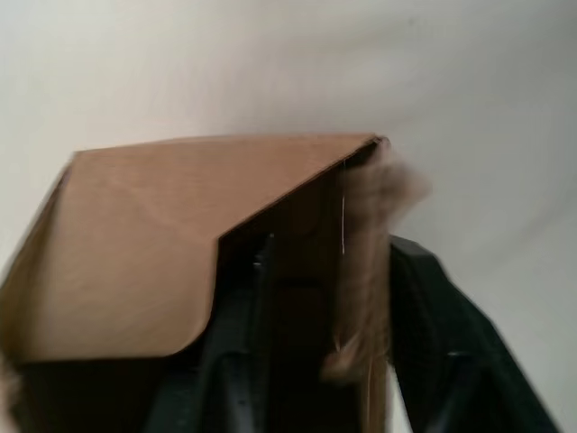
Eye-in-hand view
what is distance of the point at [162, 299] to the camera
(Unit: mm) 62 millimeters
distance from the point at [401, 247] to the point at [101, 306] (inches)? 2.3 inches
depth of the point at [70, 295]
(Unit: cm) 6.3 centimeters
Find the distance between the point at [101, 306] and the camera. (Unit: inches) 2.5 inches
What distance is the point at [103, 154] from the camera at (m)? 0.080 meters
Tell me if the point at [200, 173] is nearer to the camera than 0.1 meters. Yes
